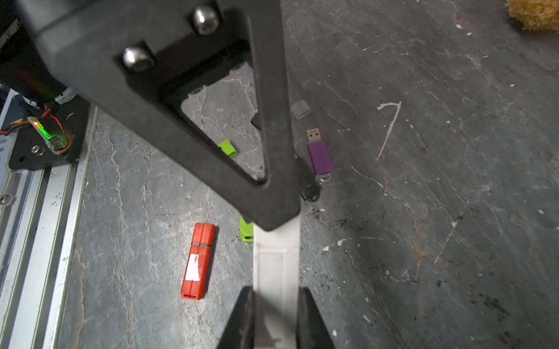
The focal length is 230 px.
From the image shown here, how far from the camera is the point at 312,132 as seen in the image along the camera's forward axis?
0.231 metres

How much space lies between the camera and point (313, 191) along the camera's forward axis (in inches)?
8.17

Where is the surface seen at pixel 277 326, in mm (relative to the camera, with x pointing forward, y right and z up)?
(92, -1, -55)

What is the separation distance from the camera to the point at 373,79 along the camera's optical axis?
25.2 centimetres

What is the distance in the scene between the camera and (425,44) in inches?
10.32

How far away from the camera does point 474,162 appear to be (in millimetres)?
213

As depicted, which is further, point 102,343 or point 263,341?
point 102,343

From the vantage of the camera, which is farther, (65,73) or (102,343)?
(102,343)

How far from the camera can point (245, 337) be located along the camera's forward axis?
75 millimetres

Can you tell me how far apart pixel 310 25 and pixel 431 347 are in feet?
1.056

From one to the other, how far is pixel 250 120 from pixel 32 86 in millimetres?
226

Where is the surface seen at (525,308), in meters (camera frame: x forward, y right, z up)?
(0.174, 0.180, -0.091)

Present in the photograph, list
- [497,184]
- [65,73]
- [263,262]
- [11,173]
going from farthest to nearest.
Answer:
[11,173] > [497,184] > [263,262] > [65,73]

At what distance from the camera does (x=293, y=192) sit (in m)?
0.082

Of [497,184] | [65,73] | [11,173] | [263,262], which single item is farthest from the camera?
[11,173]

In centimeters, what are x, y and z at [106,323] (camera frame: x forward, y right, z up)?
(19.1, -14.0, -11.3)

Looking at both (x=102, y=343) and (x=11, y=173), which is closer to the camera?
(x=102, y=343)

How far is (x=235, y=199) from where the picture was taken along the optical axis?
7.9cm

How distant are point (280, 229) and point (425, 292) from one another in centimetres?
16.0

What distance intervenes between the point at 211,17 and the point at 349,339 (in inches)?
8.00

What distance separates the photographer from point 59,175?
0.242m

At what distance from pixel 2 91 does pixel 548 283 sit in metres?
0.595
